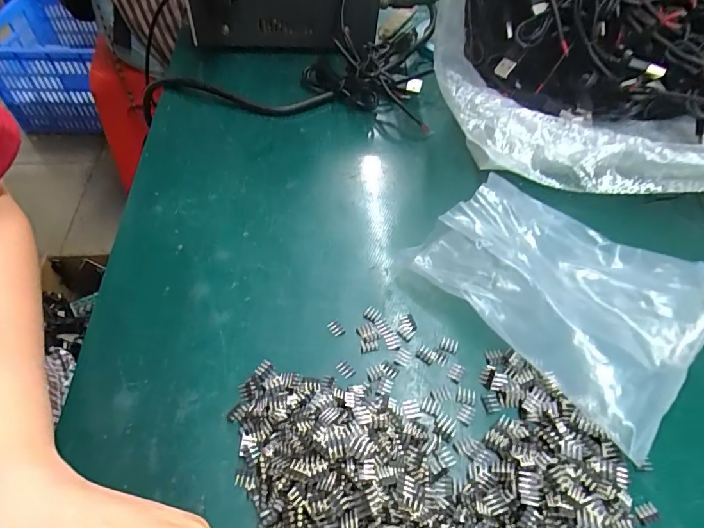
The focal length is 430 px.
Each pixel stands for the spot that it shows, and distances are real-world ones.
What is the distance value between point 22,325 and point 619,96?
448mm

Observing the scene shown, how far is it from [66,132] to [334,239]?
1.411m

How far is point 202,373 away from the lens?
0.767 ft

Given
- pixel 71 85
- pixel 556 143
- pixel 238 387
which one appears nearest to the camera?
pixel 238 387

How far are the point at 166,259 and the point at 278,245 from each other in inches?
2.95

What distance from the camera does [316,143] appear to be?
0.360 metres

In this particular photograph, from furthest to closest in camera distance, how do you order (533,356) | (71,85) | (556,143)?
(71,85)
(556,143)
(533,356)

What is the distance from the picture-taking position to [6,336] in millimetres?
187

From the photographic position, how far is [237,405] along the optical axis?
0.223 meters

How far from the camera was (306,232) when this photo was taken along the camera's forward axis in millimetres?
300

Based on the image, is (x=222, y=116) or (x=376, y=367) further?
(x=222, y=116)

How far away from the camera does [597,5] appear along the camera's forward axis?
1.103 ft

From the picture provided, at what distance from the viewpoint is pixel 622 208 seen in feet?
1.152

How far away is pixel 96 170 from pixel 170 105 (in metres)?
1.115

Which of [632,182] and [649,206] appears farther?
[649,206]

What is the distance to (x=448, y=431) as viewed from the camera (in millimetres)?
225

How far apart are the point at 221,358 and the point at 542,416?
174mm

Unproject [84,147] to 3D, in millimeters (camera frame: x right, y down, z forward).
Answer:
(-854, -370, 1309)

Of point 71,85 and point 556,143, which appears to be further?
point 71,85

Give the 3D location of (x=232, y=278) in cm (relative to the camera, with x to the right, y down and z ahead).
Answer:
(-7.8, 0.9, 27.3)

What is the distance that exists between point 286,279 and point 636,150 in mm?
246

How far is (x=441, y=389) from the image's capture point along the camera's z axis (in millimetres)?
240

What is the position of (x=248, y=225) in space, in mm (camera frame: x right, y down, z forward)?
(-75, -28, 301)
